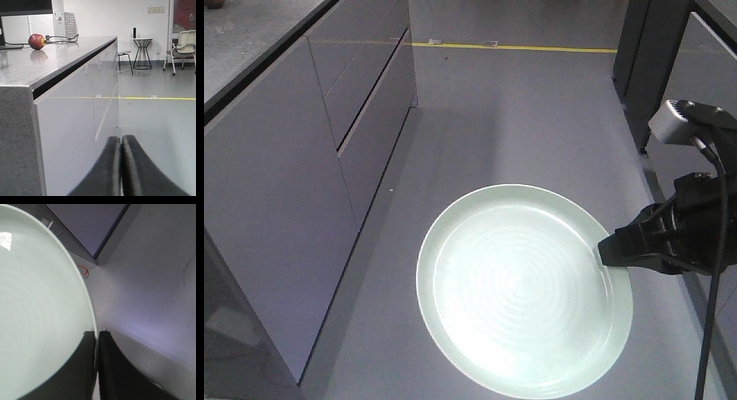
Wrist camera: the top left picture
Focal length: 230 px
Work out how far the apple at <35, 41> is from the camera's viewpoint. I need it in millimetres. I'd say 1195 millimetres.
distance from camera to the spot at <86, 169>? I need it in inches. I'd say 41.2 inches.
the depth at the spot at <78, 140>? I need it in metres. It's 0.892 metres away.
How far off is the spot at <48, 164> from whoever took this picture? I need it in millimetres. I'd estimate 611 millimetres.
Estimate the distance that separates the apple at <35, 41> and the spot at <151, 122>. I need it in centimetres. Approximately 186.4 centimetres.
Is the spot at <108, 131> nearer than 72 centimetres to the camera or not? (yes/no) no
